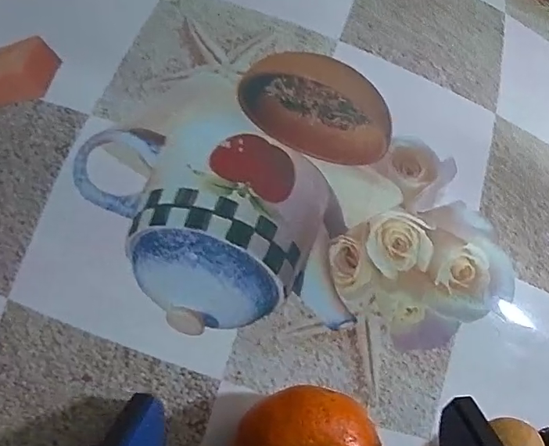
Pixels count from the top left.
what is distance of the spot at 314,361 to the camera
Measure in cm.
Roughly 13.3 centimetres
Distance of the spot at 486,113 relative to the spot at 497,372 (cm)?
Roughly 9.7 centimetres
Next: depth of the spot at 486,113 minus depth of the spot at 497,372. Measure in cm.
Roughly 3.0 centimetres
